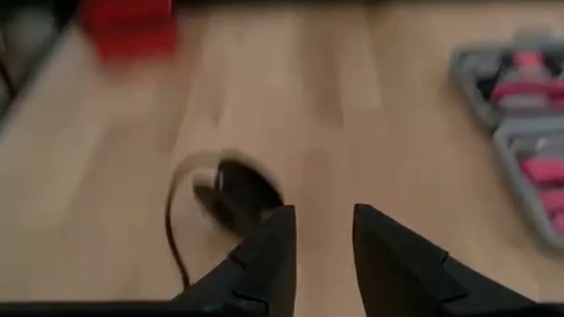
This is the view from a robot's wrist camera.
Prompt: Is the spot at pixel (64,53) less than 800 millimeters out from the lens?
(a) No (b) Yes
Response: b

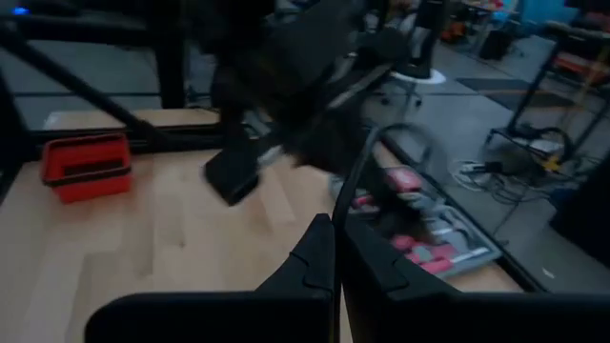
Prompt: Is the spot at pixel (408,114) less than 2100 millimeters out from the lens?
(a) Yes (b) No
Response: b

